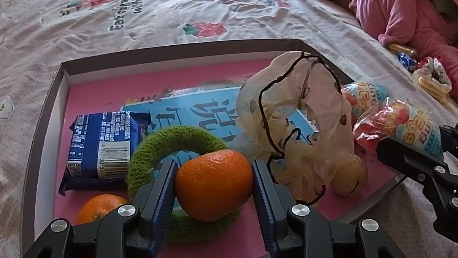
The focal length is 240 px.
Is `depth(the orange located at (214, 183)) - depth(the blue snack packet located at (105, 142))` positive or negative?

Negative

If an ultrasonic sensor beside the lens pinged both, which echo would return last: the blue snack packet located at (105, 142) or the orange located at (214, 183)?

The blue snack packet

If a caption for this image read 'the orange located at (214, 183) is on the right, the blue snack packet located at (105, 142) is on the left', would the caption contain an error?

No

If the photo were rotated 90 degrees clockwise, would the orange located at (214, 183) appear below or above the blue snack packet located at (105, 142)?

Below

